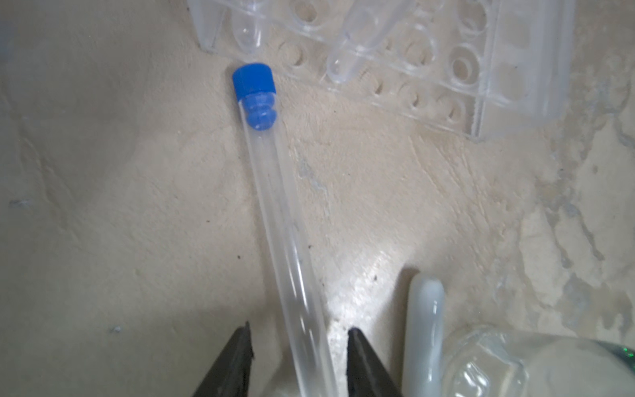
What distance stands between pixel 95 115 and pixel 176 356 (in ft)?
0.29

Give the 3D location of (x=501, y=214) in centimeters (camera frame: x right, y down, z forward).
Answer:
(8.9, 0.7, 13.8)

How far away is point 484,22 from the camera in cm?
14.0

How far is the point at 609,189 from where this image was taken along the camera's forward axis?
0.16 metres

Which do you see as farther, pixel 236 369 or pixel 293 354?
pixel 293 354

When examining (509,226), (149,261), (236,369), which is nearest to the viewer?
(236,369)

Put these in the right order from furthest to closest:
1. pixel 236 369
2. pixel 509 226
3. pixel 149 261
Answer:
pixel 509 226 > pixel 149 261 > pixel 236 369

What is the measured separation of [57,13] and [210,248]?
0.10 metres

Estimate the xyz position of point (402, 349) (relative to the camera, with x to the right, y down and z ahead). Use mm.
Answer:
(36, 61, 121)

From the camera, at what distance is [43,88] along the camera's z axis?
3.55 inches

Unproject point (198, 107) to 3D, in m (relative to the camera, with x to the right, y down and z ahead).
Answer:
(-0.048, -0.035, 0.104)

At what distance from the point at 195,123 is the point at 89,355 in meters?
0.09

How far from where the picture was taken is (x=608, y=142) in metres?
0.16

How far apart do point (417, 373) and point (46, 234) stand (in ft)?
0.48

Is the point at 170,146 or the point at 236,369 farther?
the point at 170,146

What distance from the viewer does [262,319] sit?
0.11 meters

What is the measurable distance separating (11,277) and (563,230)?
239 mm

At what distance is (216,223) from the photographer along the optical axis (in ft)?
0.34

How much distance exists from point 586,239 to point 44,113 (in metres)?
0.25

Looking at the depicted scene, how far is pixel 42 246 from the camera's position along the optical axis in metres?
0.09

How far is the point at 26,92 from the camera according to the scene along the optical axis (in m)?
0.09

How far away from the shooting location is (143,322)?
0.314ft

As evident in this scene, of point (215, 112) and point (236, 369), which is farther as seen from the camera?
point (215, 112)
